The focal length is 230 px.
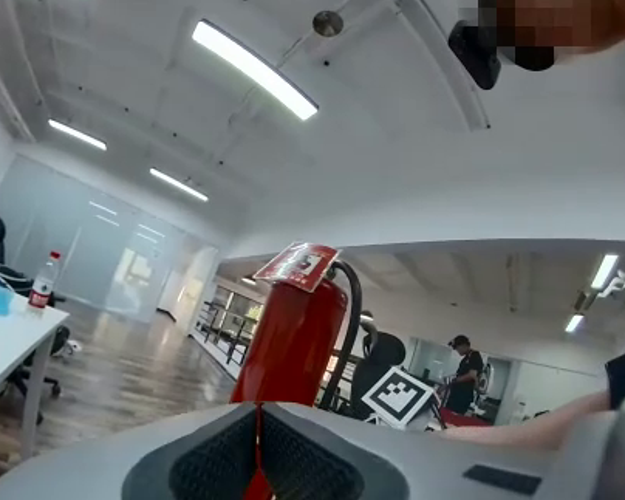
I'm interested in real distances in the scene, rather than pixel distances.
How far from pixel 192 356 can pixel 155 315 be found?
82.88 inches

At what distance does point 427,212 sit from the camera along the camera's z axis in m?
2.331

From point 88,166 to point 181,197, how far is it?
2.257m

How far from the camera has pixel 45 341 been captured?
459 mm

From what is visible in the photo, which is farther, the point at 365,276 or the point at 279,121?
the point at 365,276

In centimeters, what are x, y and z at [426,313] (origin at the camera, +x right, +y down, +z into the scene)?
(290.2, 150.0, 569.7)

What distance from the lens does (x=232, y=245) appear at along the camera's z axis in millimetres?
5421

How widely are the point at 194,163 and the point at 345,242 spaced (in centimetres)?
378.6

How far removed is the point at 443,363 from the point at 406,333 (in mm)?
1155

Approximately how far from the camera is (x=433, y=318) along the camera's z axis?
5539mm

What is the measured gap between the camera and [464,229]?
1.990m

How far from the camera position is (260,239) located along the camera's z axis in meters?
4.519

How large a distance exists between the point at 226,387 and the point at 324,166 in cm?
376.7

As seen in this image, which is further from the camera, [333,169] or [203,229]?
[203,229]

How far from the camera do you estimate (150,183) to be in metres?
4.544

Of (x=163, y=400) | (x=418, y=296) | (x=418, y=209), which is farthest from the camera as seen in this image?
(x=418, y=296)

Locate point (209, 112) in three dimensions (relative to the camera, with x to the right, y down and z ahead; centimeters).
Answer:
(-154.3, -230.6, 337.3)

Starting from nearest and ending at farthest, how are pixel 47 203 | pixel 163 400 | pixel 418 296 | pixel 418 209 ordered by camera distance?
1. pixel 163 400
2. pixel 418 209
3. pixel 47 203
4. pixel 418 296

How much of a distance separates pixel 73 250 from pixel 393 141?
5951 millimetres

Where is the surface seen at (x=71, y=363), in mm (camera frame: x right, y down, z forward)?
(-2138, 968, 1246)

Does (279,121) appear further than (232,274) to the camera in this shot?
No

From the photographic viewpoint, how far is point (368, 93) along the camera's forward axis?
259.0cm

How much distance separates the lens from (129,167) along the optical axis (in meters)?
4.211
